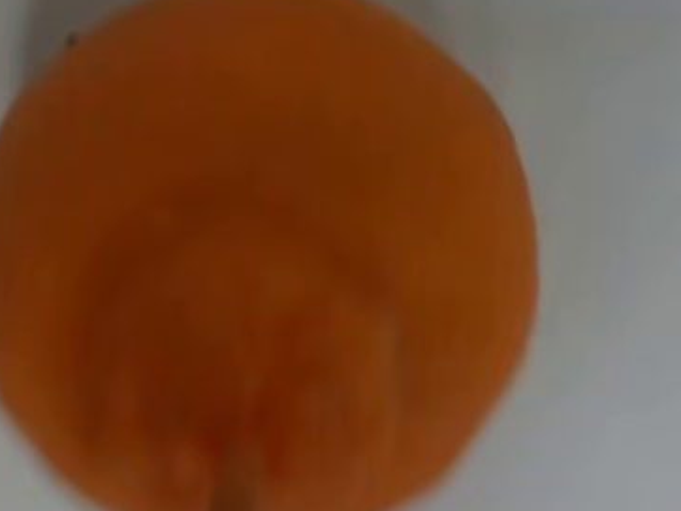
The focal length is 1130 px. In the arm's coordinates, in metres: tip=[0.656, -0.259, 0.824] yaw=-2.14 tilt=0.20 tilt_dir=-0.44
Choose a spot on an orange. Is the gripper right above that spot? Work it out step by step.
Orange: at (251, 262)
Where the gripper would land: (312, 362)
Error right in the picture ≈ -0.008 m
Error up in the picture ≈ 0.011 m
Picture right, in the arm's axes = (cos(yaw), sin(yaw)) = (cos(-2.14), sin(-2.14)) = (-0.539, -0.842)
Picture up, in the arm's axes = (-sin(yaw), cos(yaw)) = (0.842, -0.539)
Move = error right · picture right + error up · picture up = -0.008 · (-0.539, -0.842) + 0.011 · (0.842, -0.539) = (0.014, 0.001) m
Goal = tip + move = (0.656, -0.259) + (0.014, 0.001) = (0.670, -0.258) m
Distance to move = √(0.014² + 0.001²) = 0.014 m
Lined up (within 0.02 m)? 0.014 < 0.02, so yes
